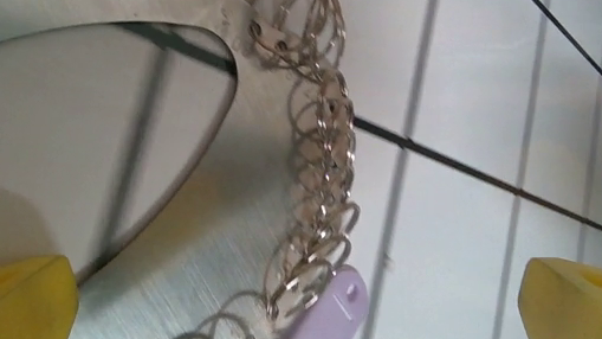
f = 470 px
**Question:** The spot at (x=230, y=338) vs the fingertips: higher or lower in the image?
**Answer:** lower

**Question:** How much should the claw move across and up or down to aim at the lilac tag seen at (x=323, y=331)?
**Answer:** 0.009 meters to the right and 0.058 meters down

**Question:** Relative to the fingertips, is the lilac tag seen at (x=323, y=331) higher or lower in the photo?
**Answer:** lower

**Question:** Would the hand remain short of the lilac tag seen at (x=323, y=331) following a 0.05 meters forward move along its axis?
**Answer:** no

